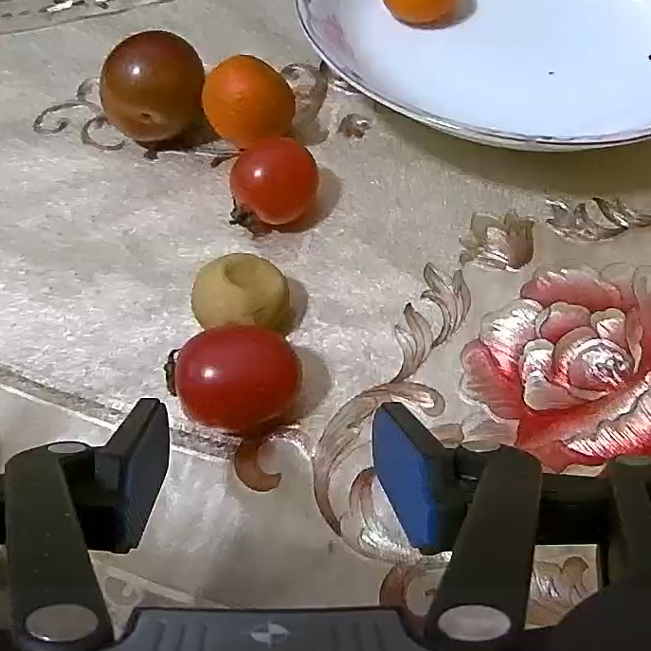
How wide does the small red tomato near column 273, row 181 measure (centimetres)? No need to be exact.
3 centimetres.
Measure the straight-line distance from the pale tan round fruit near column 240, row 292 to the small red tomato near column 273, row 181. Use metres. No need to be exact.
0.04 metres.
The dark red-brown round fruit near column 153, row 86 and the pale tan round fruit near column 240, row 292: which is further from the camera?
The dark red-brown round fruit.
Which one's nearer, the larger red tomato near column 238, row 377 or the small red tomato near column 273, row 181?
The larger red tomato.
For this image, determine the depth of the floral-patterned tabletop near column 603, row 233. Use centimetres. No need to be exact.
22 centimetres.
